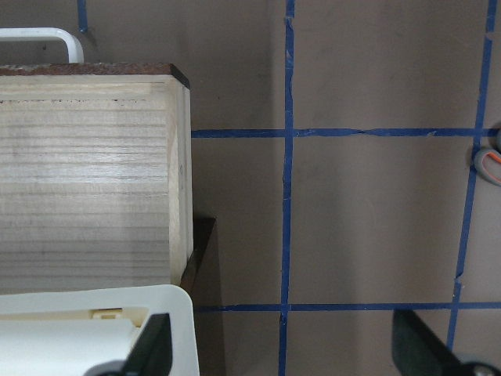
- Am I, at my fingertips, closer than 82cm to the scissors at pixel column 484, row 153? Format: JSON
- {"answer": true}
